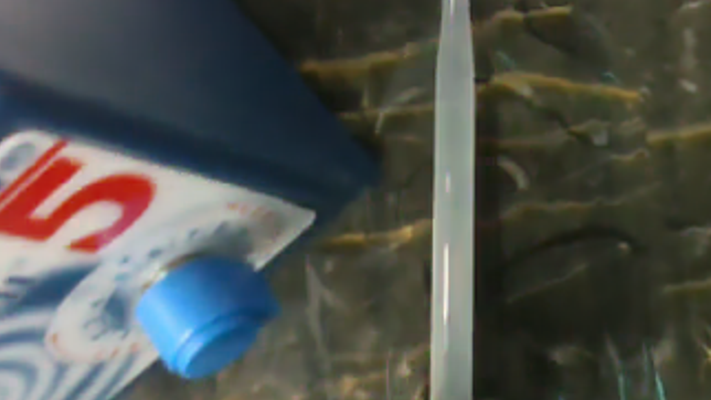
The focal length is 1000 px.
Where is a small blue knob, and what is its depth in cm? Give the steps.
Position in the image: (206, 310)
Opposite edges: (155, 346), (262, 275)
Size in the image = sqrt((262 - 155)^2 + (346 - 275)^2) = 128 px
Real size: about 2.4 cm
Depth = focal length * real size / size in the image = 1000 * 2.4 / 128 = 18.8 cm
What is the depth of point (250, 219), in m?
0.197
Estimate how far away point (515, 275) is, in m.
0.265
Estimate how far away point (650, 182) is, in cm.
26.1
